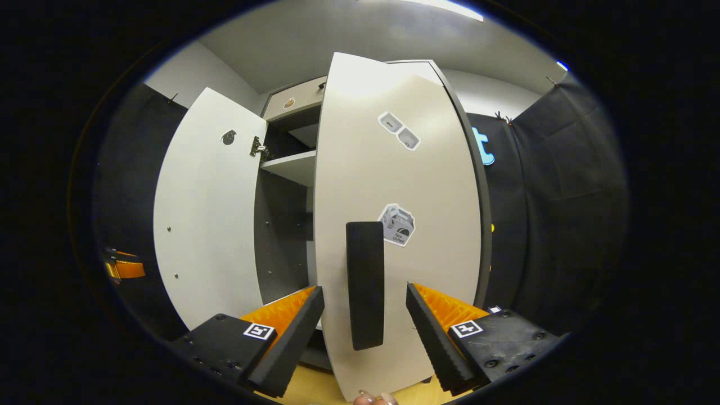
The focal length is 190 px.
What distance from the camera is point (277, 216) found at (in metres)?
0.486

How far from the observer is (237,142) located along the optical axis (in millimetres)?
328

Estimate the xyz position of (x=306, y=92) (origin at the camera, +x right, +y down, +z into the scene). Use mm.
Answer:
(-151, -361, 392)

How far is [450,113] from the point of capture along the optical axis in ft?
0.862

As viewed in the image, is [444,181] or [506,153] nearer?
[444,181]

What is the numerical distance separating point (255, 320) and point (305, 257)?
55.1cm

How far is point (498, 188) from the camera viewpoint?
2.468 ft

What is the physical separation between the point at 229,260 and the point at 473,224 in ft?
1.528

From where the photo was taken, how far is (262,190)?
1.431ft

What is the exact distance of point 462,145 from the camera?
0.251 meters

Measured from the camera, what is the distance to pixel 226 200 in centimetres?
30.8

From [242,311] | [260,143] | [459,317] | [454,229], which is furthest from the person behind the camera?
[260,143]

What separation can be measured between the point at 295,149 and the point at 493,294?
1230 mm

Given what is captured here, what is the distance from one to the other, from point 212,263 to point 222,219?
4.26 inches

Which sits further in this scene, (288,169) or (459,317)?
(288,169)

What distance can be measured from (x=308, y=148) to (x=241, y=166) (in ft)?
1.164

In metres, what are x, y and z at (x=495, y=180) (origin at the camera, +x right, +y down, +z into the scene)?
(0.715, -0.160, 0.761)

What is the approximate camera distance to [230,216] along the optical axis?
1.038 ft

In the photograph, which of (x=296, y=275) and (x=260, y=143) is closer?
(x=260, y=143)

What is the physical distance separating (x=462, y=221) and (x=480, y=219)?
0.129ft

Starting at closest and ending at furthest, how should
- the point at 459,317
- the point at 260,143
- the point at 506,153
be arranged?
the point at 459,317 → the point at 260,143 → the point at 506,153

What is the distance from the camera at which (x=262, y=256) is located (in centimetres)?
40.7

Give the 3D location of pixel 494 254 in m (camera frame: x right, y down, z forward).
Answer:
(0.689, 0.279, 0.716)
